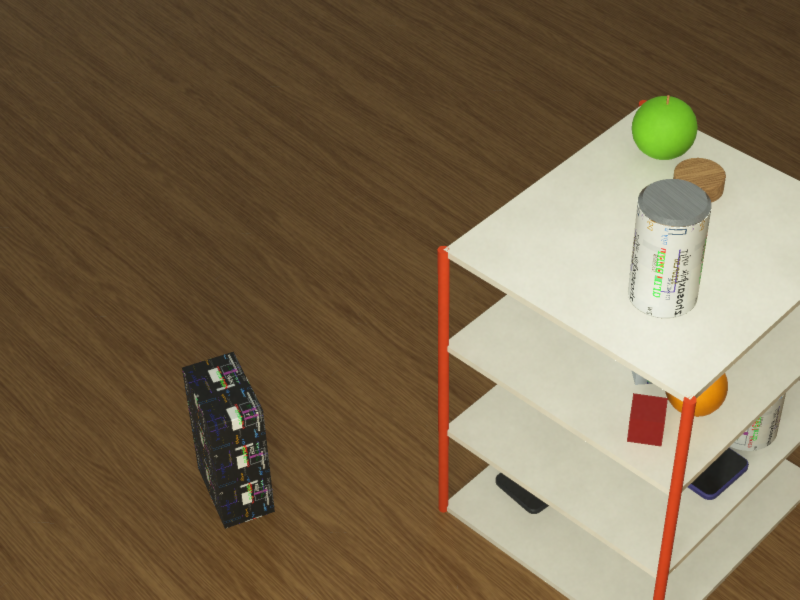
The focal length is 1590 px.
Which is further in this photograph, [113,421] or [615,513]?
[113,421]

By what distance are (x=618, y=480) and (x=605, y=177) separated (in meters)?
0.324

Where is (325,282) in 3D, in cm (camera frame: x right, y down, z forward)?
(-10.0, -2.3, 213.3)

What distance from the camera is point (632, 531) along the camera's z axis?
5.396 ft

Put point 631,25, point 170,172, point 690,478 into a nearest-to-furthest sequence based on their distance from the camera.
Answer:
1. point 690,478
2. point 170,172
3. point 631,25

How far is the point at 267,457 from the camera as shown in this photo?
1.782 m

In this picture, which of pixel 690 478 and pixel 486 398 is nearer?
pixel 690 478

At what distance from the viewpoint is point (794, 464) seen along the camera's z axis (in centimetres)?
188.8

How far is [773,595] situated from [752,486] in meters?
0.149

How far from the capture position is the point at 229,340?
205.7 cm

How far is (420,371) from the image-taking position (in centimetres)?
201.0

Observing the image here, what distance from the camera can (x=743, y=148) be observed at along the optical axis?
2325 mm

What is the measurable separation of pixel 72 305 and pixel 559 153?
2.415 ft

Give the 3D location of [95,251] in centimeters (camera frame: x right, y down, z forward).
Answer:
(-41.9, -6.7, 218.7)

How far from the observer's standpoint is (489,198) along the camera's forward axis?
225.4cm

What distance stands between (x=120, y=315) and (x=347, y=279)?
0.305 metres

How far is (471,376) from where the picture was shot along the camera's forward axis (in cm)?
200.2
